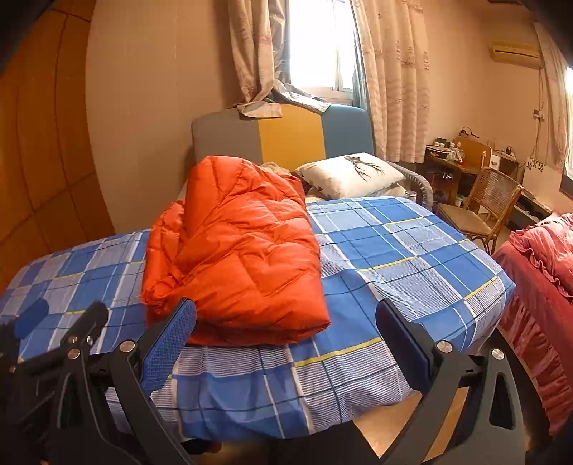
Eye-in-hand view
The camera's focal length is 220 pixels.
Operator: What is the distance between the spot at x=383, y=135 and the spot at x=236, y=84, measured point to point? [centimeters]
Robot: About 109.5 centimeters.
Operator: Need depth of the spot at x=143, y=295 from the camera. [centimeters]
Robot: About 22.3 centimeters.
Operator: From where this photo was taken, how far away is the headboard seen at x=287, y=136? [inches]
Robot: About 47.4 inches.
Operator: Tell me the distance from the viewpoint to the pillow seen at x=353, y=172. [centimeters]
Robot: About 100.0 centimeters.
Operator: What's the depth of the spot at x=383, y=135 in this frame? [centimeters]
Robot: About 136.8 centimeters.
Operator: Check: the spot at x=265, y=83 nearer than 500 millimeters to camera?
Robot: No.
